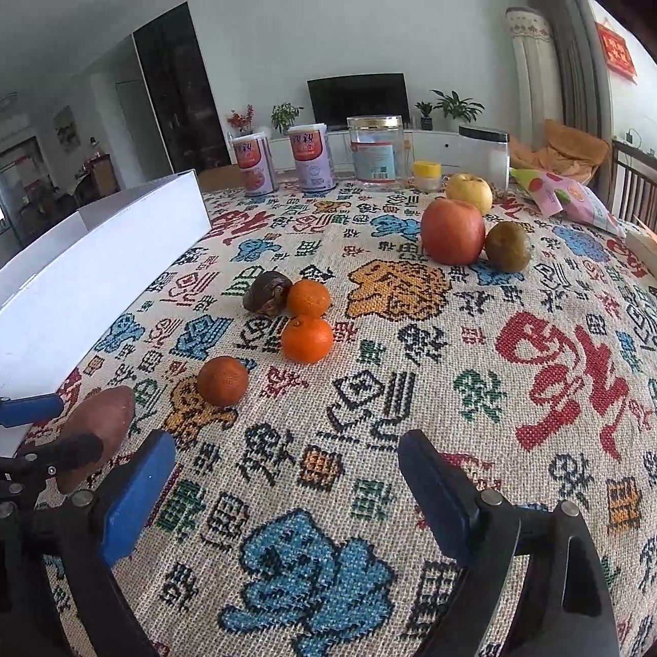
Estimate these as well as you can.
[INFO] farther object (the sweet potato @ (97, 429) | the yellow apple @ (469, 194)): yellow apple
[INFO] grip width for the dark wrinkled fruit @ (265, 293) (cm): 3
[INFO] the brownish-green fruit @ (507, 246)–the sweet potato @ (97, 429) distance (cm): 35
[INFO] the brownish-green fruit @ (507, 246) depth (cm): 21
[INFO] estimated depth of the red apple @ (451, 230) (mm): 230
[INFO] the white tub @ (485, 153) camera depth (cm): 32
